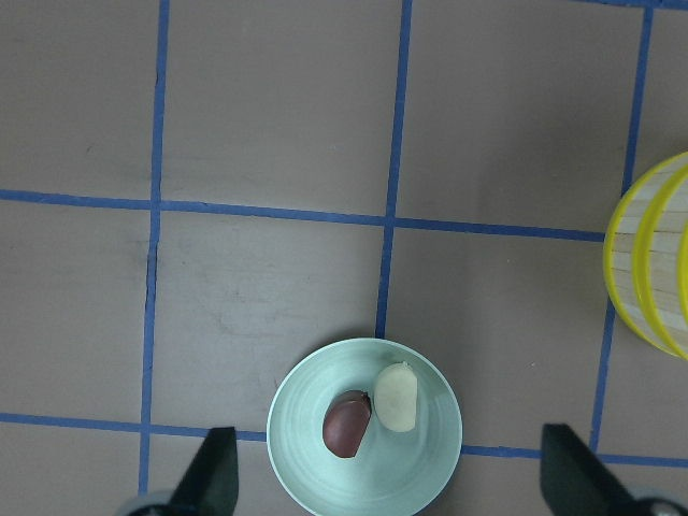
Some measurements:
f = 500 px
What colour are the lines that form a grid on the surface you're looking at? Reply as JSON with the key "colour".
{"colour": "blue"}
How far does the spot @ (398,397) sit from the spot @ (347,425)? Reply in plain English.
That's roughly 5.8 centimeters.
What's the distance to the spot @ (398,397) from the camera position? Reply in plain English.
It's 50.6 centimeters away.
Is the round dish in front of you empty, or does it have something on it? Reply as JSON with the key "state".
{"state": "has something on it"}
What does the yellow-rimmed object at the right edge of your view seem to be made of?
It seems to be made of plastic.
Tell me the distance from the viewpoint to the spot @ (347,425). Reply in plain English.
49.1 centimeters from the camera.
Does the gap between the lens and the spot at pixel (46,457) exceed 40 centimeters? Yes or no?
Yes.
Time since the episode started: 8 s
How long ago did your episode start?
8 seconds ago
